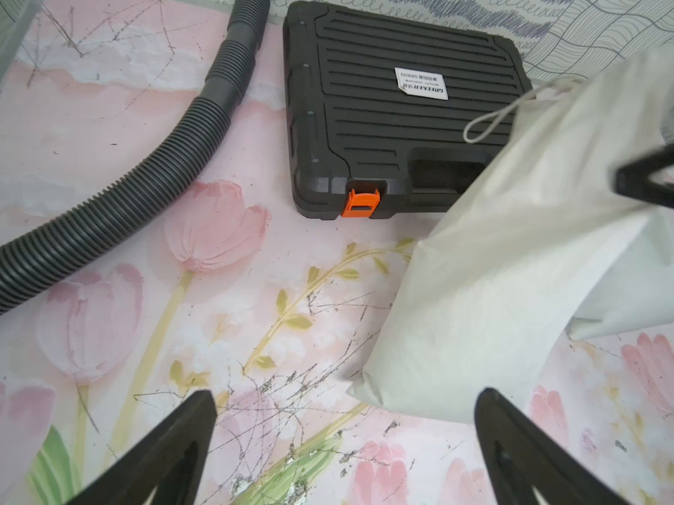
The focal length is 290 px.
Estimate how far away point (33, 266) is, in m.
0.242
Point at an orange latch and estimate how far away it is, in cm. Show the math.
Location: (362, 203)
Opposite edges: (346, 203), (378, 203)
Size in pixels = 378 − 346 = 32 px
Physical size ≈ 3.6 cm
Depth = focal length × physical size ÷ size in pixels = 290 × 3.6 ÷ 32 = 32.6 cm
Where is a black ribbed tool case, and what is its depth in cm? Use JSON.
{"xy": [382, 157], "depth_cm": 31.5}
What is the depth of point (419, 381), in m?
0.245
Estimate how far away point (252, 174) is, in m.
0.358
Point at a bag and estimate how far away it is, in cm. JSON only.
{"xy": [510, 265], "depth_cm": 20.6}
